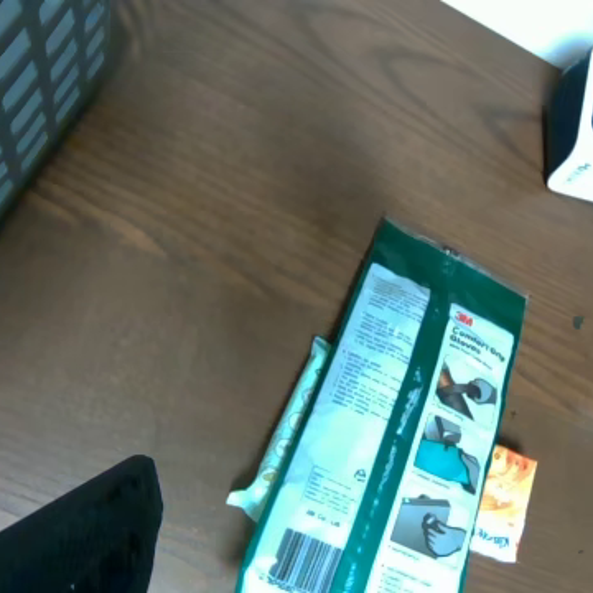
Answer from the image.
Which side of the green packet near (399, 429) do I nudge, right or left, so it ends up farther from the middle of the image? left
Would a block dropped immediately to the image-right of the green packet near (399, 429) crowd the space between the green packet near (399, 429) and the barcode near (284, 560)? no
